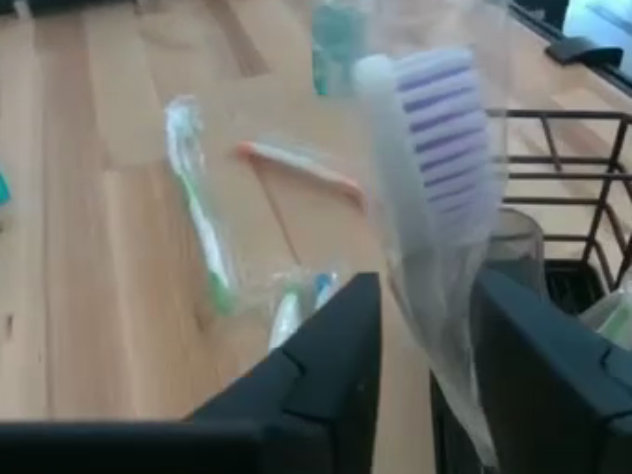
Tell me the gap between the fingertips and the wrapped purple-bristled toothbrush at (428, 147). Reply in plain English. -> The straight-line distance between the gripper tips and the wrapped purple-bristled toothbrush at (428, 147) is 2.7 cm.
